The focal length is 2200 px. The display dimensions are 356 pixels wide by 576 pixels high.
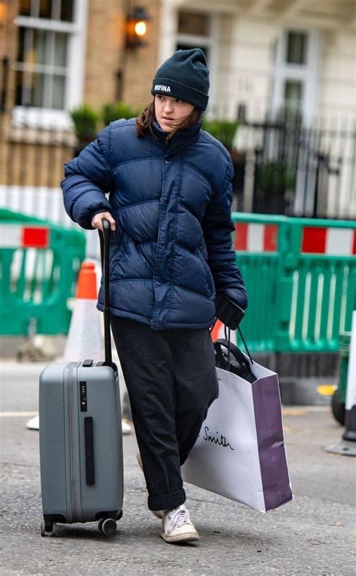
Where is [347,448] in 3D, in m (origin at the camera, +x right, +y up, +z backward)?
(0.95, -0.90, -12.31)

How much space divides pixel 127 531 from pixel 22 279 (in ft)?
32.6

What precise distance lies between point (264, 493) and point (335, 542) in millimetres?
779

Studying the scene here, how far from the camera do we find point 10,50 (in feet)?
92.5

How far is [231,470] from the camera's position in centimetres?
827

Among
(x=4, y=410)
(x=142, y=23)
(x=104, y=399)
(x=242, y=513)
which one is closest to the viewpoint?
(x=104, y=399)

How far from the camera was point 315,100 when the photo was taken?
34718 mm

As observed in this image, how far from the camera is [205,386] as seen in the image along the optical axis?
8070mm

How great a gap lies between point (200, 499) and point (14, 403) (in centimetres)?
440

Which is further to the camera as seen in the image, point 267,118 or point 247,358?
point 267,118

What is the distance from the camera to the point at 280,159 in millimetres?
26822

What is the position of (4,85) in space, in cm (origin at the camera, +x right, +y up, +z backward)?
(-217, 254, -2740)

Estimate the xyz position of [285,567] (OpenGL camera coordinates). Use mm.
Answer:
(383, -1002, -7859)

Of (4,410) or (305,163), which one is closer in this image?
(4,410)

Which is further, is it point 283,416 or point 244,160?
point 244,160

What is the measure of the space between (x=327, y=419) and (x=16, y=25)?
14.9 metres

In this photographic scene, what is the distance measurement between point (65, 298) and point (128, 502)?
9313 millimetres

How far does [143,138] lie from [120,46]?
22.0 metres

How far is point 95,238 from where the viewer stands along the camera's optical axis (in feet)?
61.8

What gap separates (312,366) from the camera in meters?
15.8

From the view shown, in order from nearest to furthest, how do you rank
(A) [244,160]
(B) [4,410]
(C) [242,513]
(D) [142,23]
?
1. (C) [242,513]
2. (B) [4,410]
3. (A) [244,160]
4. (D) [142,23]

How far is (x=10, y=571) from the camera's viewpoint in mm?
7250

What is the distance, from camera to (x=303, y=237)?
50.3 ft
